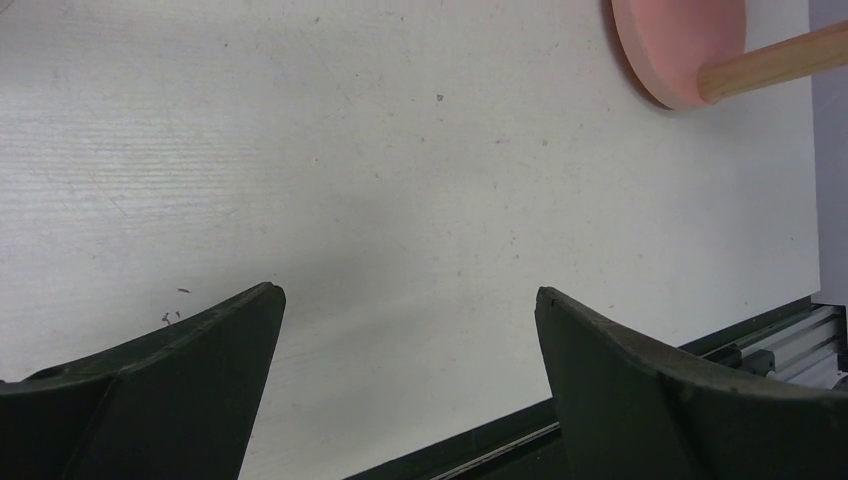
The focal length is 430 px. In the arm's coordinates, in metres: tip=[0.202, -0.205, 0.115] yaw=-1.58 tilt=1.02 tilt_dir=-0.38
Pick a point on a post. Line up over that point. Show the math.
Post: pixel (779, 61)
Going straight down, the gripper lands at: (317, 280)
Gap right in the picture ≈ 0.319 m
Gap up in the picture ≈ 0.162 m
Picture right, in the arm's axes = (cos(yaw), sin(yaw)) = (cos(-1.58), sin(-1.58)) = (-0.009, -1.000)
Picture up, in the arm's axes = (-sin(yaw), cos(yaw)) = (1.000, -0.009)
Move = gap right · picture right + gap up · picture up = 0.319 · (-0.009, -1.000) + 0.162 · (1.000, -0.009) = (0.159, -0.320) m
New position = tip + move = (0.202, -0.205) + (0.159, -0.320) = (0.361, -0.525) m
Length of the move = √(0.159² + (-0.320)²) = 0.357 m
Lined up already (within 0.02 m)? 0.357 ≥ 0.02, so no
